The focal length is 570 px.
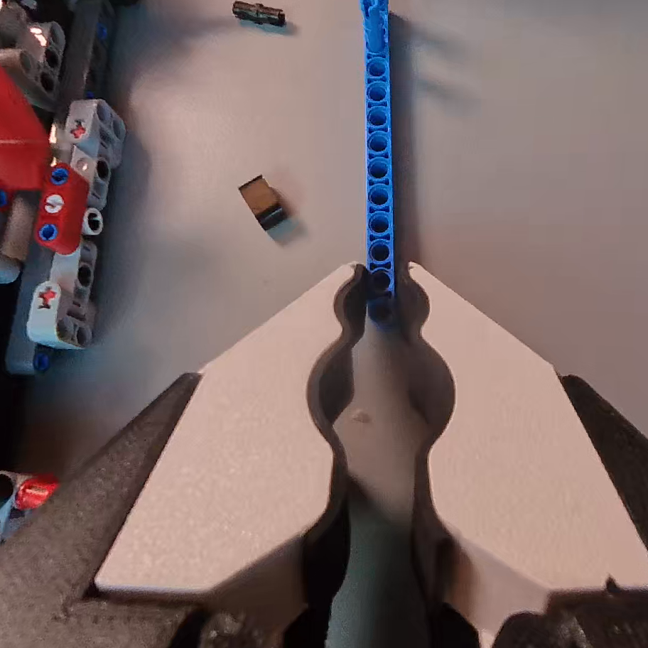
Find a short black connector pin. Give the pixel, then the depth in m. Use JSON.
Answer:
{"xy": [258, 13], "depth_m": 0.179}

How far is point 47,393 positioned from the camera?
0.555 ft

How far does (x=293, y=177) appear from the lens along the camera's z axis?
0.170m

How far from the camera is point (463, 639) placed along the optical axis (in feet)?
0.425

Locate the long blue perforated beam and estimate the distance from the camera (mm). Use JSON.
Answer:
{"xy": [378, 143], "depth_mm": 162}

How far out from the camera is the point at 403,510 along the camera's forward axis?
0.460ft

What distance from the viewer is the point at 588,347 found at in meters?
0.139

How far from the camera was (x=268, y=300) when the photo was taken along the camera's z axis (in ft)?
0.531

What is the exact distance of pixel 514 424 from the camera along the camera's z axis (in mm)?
84

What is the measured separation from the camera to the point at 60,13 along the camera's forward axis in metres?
0.182
